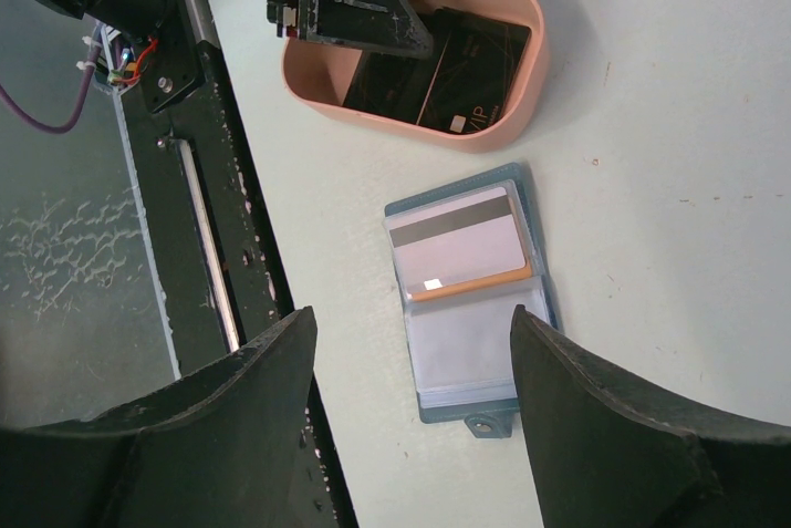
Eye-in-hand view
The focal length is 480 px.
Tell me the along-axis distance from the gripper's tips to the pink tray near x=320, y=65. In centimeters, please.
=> 28.4 cm
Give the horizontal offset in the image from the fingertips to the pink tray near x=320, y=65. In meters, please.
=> left by 0.075 m
